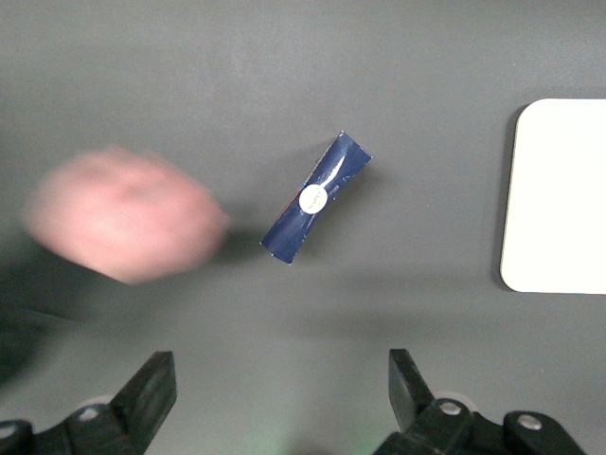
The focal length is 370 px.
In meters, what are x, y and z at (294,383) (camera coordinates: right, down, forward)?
(-0.018, 0.236, 0.574)

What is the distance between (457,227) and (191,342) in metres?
0.41

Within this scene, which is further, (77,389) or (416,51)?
(77,389)

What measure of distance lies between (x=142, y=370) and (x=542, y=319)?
582 mm

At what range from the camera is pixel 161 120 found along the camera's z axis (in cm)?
44.0

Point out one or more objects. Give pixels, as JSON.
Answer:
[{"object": "box", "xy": [316, 198]}]

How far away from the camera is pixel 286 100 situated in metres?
0.44

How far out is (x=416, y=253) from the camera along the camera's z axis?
507mm

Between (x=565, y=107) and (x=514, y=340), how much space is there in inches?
13.07

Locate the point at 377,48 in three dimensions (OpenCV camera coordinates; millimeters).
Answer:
(82, -211, 420)

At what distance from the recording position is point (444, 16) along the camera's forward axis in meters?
0.41

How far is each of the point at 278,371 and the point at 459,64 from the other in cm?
48.7

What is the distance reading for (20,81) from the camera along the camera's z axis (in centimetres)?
42.3

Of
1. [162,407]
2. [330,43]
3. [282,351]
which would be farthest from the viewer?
[282,351]

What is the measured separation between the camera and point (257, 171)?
475 millimetres

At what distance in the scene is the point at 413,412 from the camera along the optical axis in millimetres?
114

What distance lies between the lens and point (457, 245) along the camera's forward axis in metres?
0.50

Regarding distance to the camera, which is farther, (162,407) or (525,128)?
(525,128)
